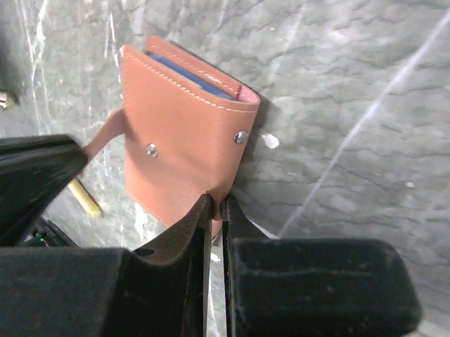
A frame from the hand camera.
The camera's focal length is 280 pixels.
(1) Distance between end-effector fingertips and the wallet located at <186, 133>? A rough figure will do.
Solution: 4 cm
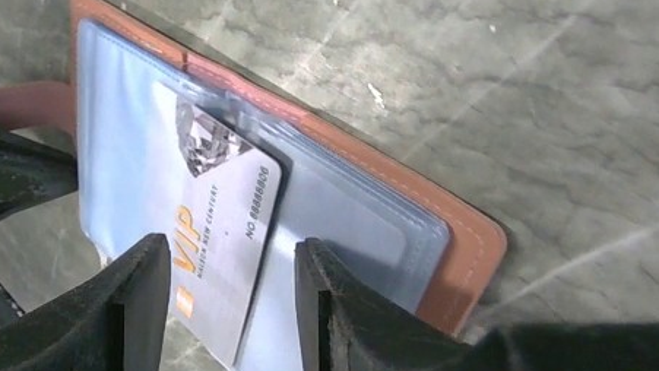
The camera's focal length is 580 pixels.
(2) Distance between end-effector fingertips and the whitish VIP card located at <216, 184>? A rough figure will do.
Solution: 3 cm
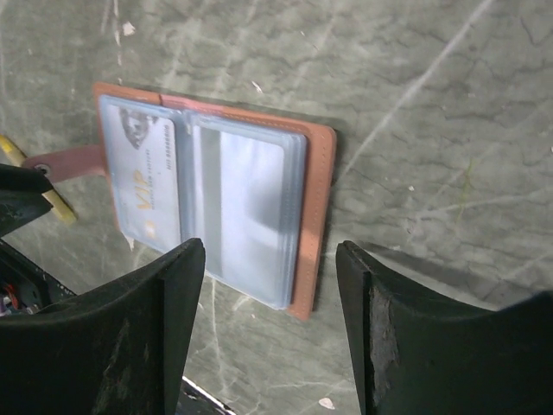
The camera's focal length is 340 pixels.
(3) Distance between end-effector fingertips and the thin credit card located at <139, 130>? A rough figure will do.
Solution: 11 cm
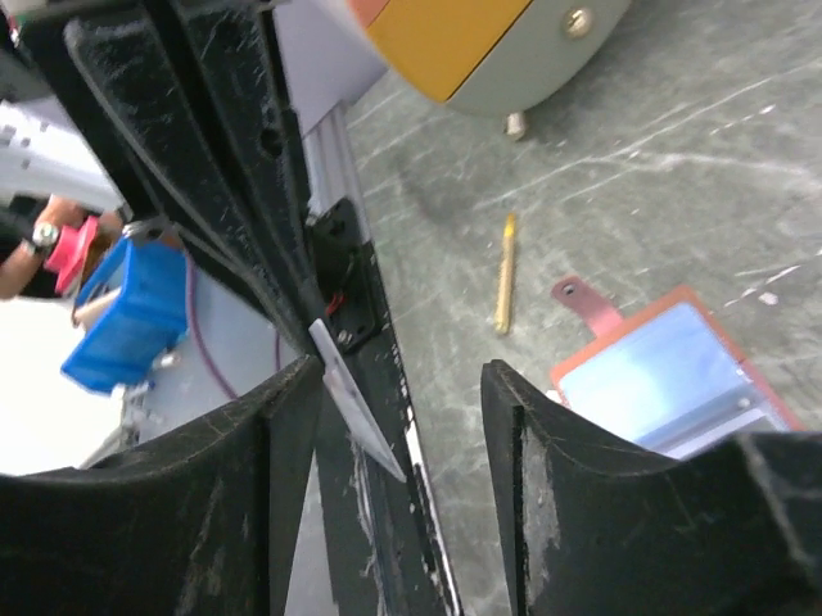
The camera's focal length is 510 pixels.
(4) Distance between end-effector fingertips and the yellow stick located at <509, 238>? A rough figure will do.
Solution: 28 cm
